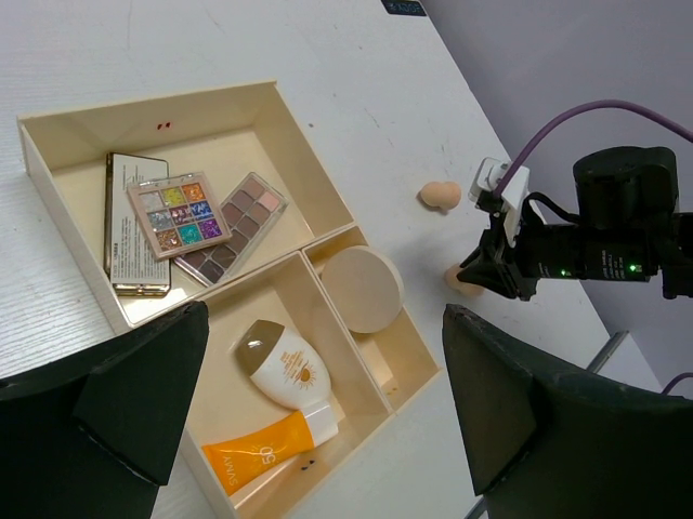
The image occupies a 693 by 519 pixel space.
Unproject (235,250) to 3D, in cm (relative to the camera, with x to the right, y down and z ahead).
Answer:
(-9.8, -1.3, 40.7)

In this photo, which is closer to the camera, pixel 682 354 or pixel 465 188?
pixel 465 188

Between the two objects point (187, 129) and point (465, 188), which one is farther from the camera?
point (465, 188)

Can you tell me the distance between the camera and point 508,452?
89mm

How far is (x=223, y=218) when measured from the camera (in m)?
0.398

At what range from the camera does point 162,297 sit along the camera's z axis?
364 millimetres

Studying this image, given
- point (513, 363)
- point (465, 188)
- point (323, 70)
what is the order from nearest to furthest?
point (513, 363)
point (323, 70)
point (465, 188)

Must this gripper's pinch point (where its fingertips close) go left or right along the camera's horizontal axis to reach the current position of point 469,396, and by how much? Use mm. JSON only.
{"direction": "right", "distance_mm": 41}

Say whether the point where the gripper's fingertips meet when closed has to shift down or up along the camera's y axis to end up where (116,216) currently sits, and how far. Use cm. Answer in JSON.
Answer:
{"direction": "up", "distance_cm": 5.6}

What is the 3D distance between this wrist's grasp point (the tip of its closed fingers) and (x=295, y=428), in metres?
0.249

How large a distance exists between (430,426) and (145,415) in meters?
0.420

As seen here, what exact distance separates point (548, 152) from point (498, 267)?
1.395ft

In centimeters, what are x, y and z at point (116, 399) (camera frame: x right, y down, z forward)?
(-4.7, 2.9, 9.0)

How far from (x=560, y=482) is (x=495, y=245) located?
14.73 inches

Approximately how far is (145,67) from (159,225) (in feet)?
0.618

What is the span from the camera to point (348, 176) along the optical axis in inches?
20.93

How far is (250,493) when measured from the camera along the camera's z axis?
0.343 meters

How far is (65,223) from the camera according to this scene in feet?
1.025

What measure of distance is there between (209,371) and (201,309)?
0.240m

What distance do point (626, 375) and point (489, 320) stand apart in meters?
0.319

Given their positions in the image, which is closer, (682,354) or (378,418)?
(378,418)

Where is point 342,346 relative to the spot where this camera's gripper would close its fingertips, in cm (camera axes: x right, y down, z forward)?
(0.9, 5.7, 22.8)

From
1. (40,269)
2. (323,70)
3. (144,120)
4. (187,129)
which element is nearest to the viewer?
(40,269)

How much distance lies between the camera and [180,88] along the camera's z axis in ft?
1.472

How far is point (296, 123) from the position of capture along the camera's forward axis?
16.60 inches

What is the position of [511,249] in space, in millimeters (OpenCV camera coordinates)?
(172, -14, 420)

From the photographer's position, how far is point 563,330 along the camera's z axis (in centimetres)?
66.2
